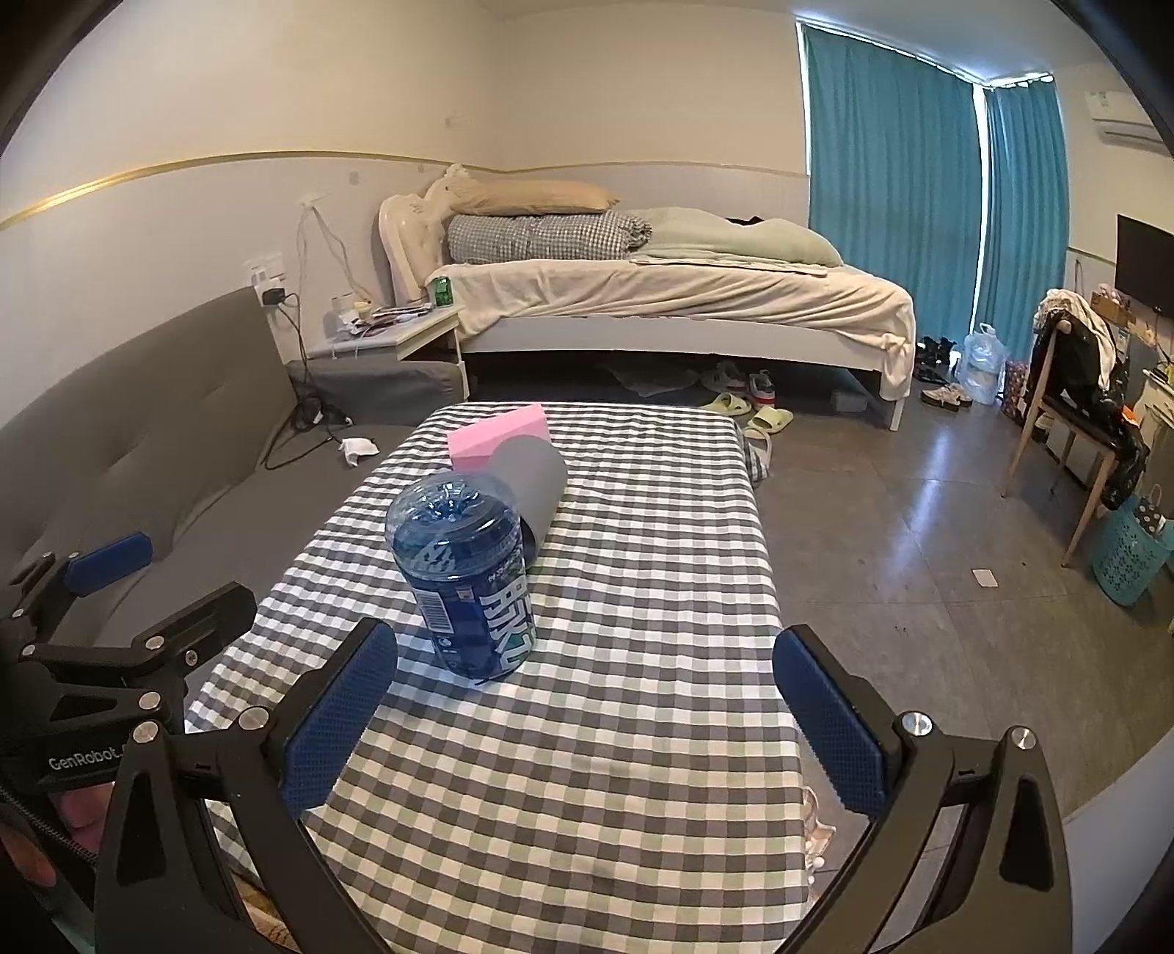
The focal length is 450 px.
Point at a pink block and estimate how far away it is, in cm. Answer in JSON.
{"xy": [475, 442], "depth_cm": 41.5}
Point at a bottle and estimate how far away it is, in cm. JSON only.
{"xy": [454, 528], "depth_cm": 21.3}
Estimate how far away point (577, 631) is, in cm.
28.4
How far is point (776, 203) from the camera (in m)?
2.44
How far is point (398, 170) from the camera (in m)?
1.54
